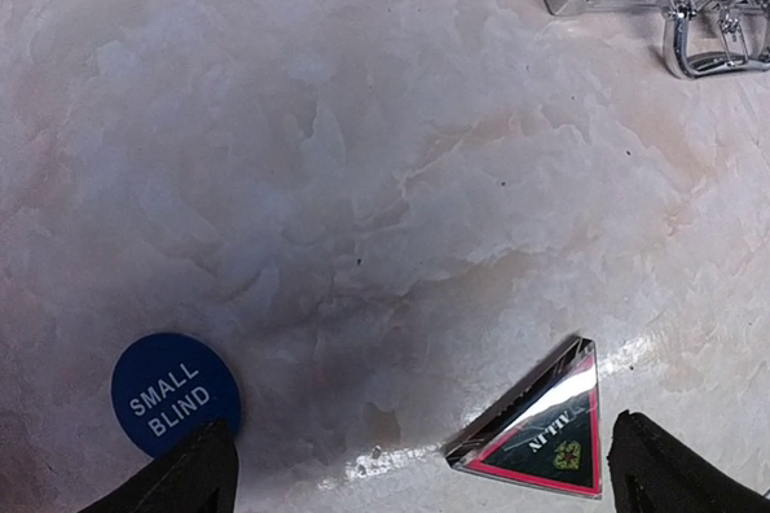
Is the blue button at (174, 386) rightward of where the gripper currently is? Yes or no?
No.

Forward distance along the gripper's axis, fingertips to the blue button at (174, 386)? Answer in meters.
0.034 meters.

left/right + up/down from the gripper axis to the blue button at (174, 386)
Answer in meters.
Left: 0.083 meters / down: 0.022 meters.

